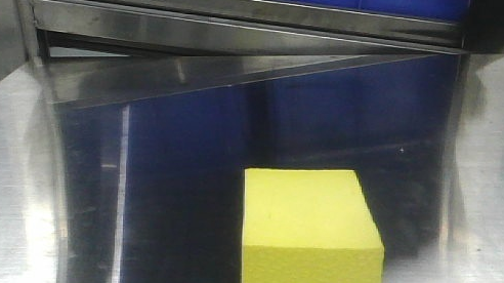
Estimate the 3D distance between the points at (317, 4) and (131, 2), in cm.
25.7
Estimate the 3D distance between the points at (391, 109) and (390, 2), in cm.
15.9
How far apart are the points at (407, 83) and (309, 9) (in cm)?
19.3
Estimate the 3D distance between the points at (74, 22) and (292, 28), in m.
0.290
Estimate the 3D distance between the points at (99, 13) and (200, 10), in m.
0.133
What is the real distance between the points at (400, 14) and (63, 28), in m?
0.461
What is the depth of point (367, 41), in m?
0.693
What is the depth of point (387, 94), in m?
0.759
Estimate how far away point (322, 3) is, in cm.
71.2
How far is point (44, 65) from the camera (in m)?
0.686
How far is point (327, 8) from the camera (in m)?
0.704
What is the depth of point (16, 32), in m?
0.651
